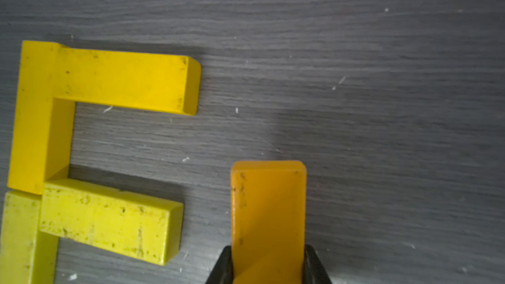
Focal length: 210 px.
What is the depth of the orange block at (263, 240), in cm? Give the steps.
Real size ≈ 2.7 cm
Opposite edges: (232, 240), (304, 240)
Size in the image = 304 - 232 = 72 px
Distance = focal length * real size / size in the image = 210 * 2.7 / 72 = 7.9 cm
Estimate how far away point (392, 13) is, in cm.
10.8
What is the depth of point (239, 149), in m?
0.12
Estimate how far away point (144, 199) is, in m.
0.12
